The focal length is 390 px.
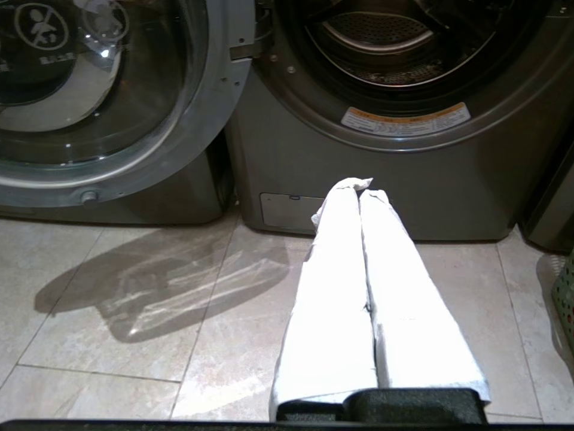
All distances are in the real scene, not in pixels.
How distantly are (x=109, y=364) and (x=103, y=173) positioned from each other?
0.403 m

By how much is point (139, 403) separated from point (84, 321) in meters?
0.238

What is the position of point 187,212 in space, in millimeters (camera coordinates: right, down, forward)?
(-247, -6, 997)

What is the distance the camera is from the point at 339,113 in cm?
75.0

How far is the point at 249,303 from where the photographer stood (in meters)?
0.871

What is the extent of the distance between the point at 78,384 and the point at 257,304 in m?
0.371

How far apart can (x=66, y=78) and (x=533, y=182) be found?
0.875m

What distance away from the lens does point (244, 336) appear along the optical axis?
81.7 cm

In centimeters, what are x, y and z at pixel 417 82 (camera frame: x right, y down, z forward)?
(25.5, -25.9, 74.1)

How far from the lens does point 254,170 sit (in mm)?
855

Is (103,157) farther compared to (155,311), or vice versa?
(155,311)

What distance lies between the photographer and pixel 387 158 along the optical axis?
0.773 metres

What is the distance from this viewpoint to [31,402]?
0.753 metres

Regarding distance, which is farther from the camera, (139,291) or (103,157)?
(139,291)

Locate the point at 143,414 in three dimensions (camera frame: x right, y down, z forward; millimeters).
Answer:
(-260, 363, 722)

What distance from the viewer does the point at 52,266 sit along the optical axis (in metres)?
0.981

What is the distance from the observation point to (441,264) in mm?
908

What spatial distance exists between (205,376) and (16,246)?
631 millimetres

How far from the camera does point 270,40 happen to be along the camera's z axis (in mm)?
658

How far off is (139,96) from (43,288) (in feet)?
1.947
